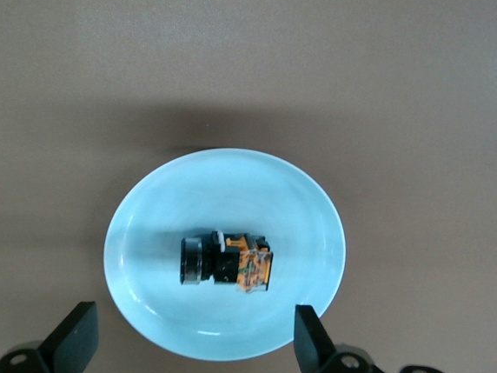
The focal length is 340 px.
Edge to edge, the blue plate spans 0.182 meters.
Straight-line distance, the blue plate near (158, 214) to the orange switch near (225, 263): 0.063 meters.
